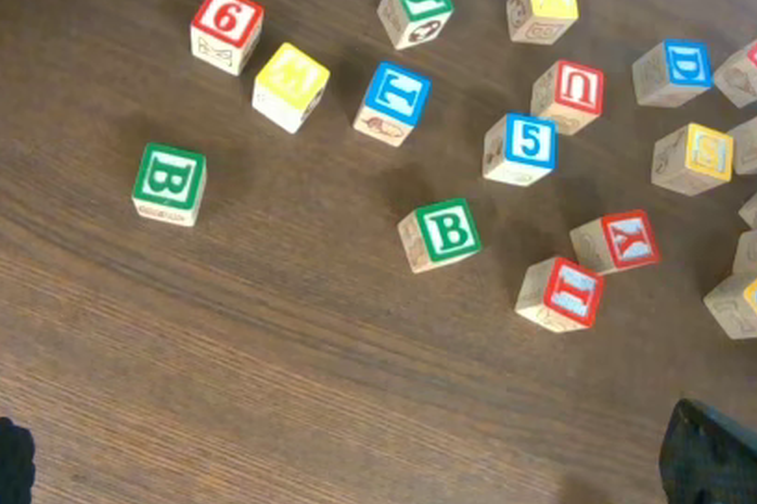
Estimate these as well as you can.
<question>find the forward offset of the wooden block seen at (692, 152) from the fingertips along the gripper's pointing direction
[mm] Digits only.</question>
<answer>273</answer>
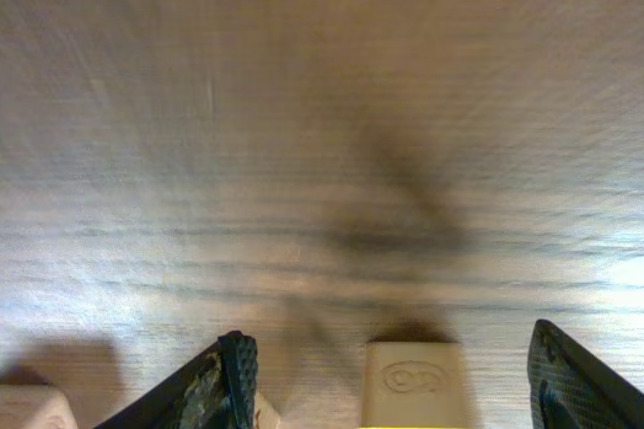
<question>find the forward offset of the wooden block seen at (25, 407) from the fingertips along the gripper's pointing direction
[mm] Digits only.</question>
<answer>15</answer>
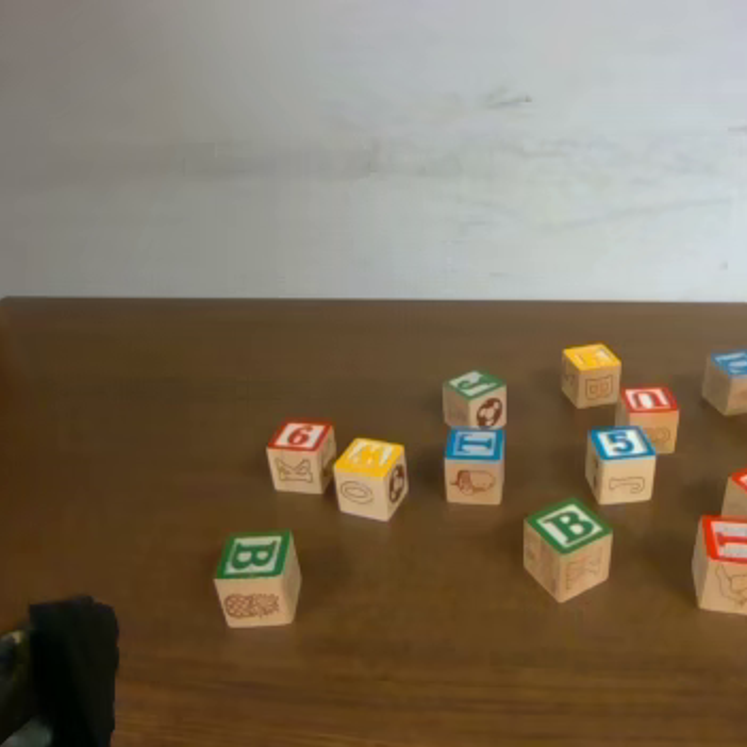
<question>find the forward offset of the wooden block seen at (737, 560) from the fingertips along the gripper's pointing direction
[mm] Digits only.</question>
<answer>164</answer>
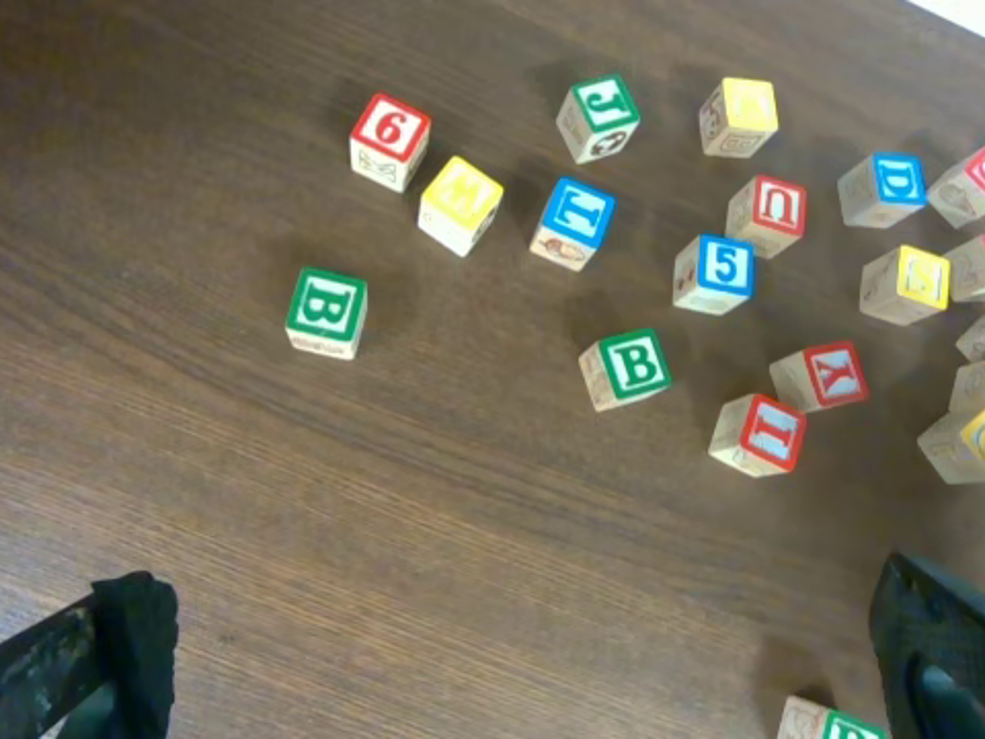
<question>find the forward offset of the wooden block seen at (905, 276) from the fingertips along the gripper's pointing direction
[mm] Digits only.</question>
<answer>274</answer>
